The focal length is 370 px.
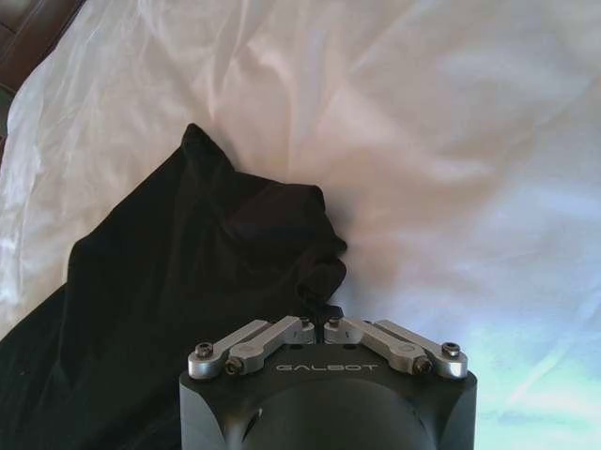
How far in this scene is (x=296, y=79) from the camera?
33.4cm

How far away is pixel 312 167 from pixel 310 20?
0.538 ft

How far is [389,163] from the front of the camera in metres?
0.243

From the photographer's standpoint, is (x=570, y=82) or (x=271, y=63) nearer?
(x=570, y=82)

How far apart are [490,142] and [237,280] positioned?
0.188 meters

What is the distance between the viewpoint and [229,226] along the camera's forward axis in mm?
283

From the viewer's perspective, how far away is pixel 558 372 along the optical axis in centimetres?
15.9

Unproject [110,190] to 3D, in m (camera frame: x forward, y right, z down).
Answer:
(0.510, -0.259, -0.052)

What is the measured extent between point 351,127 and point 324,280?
12.7 cm

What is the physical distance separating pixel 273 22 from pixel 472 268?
1.110ft

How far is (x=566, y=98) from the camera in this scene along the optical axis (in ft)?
0.636

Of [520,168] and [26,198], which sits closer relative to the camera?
[520,168]

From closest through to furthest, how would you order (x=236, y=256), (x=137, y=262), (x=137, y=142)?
(x=236, y=256)
(x=137, y=262)
(x=137, y=142)

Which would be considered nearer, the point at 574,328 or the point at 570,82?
the point at 574,328

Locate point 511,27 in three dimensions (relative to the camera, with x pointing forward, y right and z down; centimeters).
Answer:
(22.6, 13.3, -12.5)

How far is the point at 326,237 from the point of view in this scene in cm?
23.0

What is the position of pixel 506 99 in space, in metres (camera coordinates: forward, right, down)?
(0.212, 0.122, -0.075)

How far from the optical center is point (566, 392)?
0.508 ft

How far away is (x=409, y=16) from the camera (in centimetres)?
27.6

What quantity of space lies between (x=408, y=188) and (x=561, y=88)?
9.5cm

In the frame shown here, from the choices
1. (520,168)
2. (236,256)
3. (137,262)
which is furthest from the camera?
(137,262)

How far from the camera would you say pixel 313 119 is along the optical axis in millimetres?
303

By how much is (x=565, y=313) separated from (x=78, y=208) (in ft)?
1.941
